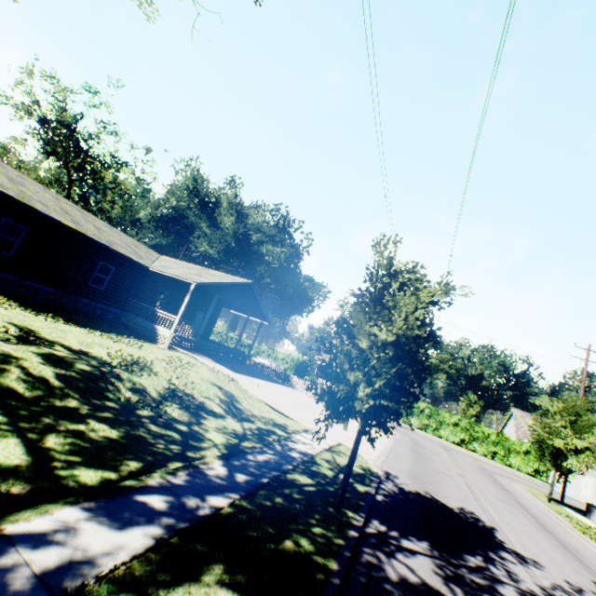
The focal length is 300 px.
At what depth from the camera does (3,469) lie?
4160 mm

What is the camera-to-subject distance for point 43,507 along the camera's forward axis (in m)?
3.68

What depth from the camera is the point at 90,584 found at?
2.98 metres

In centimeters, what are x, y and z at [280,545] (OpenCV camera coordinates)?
(-27, 390, 470)

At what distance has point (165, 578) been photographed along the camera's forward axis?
3346 millimetres

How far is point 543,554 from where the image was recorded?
9297 millimetres

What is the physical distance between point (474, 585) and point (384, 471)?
5.92 metres

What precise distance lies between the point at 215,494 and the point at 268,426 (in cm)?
665

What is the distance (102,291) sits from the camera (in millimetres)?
19188

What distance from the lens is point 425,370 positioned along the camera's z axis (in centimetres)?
660

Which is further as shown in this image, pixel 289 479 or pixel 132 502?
pixel 289 479

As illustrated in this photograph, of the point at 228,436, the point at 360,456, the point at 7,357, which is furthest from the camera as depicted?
the point at 360,456

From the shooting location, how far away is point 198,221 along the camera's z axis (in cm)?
6862

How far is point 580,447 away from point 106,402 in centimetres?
2648

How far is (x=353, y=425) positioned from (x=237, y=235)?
185ft

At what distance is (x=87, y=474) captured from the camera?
477cm

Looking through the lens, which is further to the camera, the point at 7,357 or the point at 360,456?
the point at 360,456

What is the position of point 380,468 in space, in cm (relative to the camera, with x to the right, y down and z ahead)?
(331, 686, 1196)

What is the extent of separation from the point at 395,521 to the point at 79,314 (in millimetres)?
18618

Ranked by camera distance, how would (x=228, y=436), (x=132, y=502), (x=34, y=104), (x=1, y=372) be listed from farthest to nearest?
(x=34, y=104) → (x=228, y=436) → (x=1, y=372) → (x=132, y=502)

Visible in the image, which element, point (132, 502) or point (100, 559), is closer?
point (100, 559)

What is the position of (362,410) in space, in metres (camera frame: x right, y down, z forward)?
(1.36, 2.35, 6.25)

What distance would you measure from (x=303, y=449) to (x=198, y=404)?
12.9 ft
